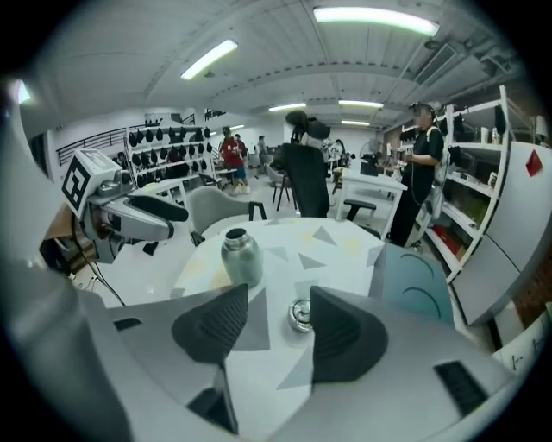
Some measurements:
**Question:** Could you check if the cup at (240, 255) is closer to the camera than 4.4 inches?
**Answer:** Nope.

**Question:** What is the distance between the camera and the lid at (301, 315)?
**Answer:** Around 6.7 inches.

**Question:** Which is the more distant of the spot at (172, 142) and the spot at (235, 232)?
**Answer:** That would be the spot at (172, 142).

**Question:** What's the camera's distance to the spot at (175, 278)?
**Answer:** Approximately 40.9 inches.

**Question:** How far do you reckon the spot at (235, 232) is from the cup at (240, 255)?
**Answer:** Just about 1.6 inches.

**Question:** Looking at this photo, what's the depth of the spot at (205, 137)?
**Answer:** It's about 104.9 inches away.

